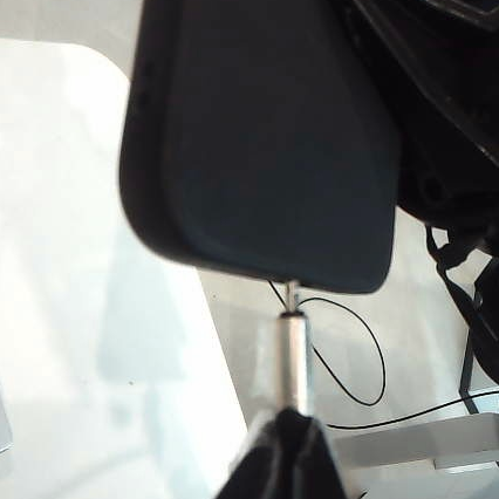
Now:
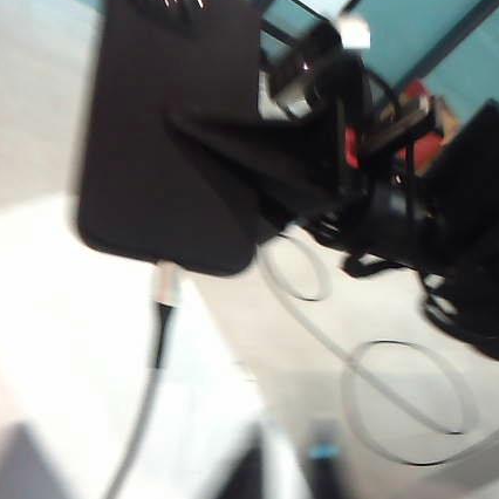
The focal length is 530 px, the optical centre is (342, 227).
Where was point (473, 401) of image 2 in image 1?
[390, 379]
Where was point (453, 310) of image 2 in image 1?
[474, 297]
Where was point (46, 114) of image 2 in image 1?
out of view
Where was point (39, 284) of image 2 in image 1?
[14, 130]
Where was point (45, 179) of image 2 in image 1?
[26, 28]
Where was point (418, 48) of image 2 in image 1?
hidden
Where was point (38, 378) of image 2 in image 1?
out of view
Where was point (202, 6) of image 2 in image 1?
out of view
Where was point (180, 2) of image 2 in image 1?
out of view
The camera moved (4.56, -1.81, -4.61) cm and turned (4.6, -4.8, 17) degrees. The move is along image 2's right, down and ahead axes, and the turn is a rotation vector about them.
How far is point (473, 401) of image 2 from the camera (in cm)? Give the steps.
Match in image 1: (390, 379)
Lens distortion: small
Corrected for the turn = (390, 379) rotated by (-4.6, 4.8, -17) degrees = (487, 400)
Parallax in x = 487 − 473 = 14 px
Pixels from centre = 487 − 342 = 145 px
Depth = (focal length × move right − pixels from centre × move ahead) ÷ parallax = (530 × 4.56 − 145 × (-4.61)) ÷ 14 = (2416.8 − (-668.45)) ÷ 14 = 3085.25 ÷ 14 = 220.4 cm
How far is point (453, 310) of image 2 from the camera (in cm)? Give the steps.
Match in image 1: (474, 297)
Lens distortion: small
Corrected for the turn = (474, 297) rotated by (-4.6, 4.8, -17) degrees = (545, 292)
Parallax in x = 545 − 453 = 92 px
Pixels from centre = 545 − 342 = 203 px
Depth = (focal length × move right − pixels from centre × move ahead) ÷ parallax = (530 × 4.56 − 203 × (-4.61)) ÷ 92 = (2416.8 − (-935.83)) ÷ 92 = 3352.63 ÷ 92 = 36.4 cm
